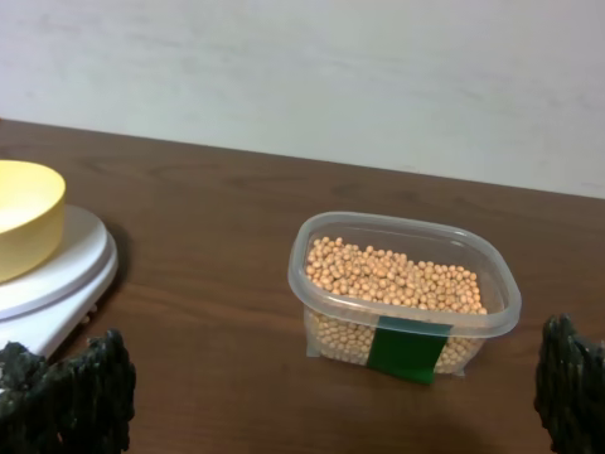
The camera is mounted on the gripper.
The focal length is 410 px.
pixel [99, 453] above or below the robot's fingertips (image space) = below
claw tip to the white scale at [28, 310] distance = 10.5 inches
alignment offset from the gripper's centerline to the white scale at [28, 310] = 7.8 inches left, 3.7 inches down
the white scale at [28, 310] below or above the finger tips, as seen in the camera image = above
